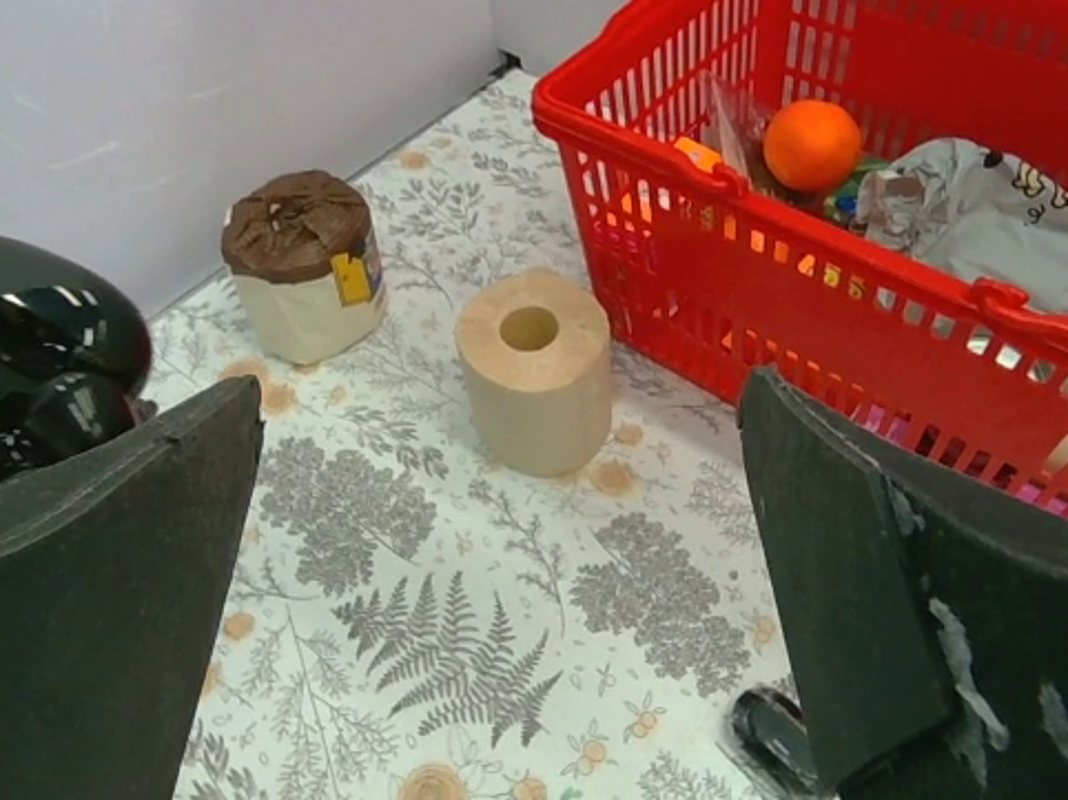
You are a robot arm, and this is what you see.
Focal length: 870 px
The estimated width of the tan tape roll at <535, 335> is 0.097 metres.
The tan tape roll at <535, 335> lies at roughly 0.613 metres from the camera.
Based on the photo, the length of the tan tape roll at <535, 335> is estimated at 0.146 metres.
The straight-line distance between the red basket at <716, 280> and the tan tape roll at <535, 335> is 0.133 metres.
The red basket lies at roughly 0.558 metres from the camera.
